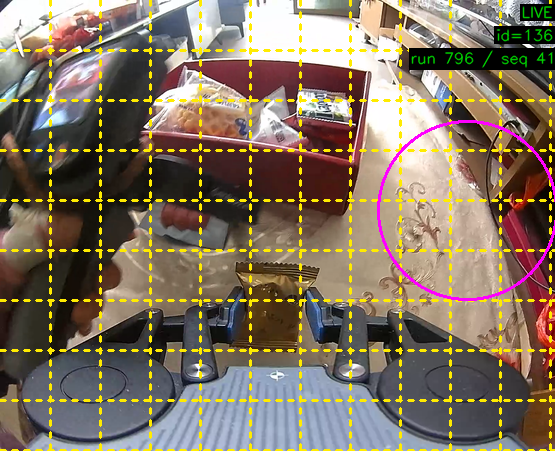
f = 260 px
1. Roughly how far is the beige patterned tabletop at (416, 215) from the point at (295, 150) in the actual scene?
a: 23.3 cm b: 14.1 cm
b
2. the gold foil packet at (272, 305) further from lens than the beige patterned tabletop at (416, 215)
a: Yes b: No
b
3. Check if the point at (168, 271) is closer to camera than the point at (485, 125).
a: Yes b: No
a
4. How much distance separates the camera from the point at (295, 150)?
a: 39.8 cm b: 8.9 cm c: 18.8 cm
c
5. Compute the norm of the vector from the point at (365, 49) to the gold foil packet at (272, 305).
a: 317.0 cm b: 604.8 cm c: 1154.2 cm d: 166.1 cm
d
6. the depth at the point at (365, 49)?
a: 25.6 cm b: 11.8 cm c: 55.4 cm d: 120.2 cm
d
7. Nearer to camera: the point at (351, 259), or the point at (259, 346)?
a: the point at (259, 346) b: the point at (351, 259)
a
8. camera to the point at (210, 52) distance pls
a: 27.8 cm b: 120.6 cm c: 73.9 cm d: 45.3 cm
b
